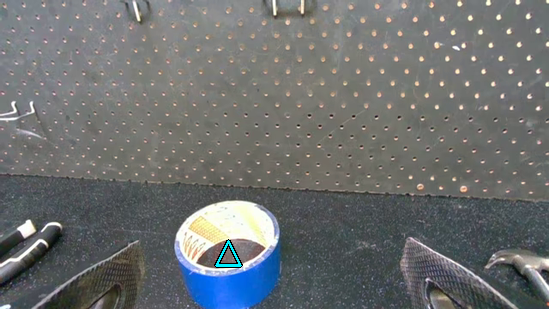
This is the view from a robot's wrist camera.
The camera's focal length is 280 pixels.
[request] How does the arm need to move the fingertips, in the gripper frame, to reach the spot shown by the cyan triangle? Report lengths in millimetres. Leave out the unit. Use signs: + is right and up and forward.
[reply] [-49, -151, 134]
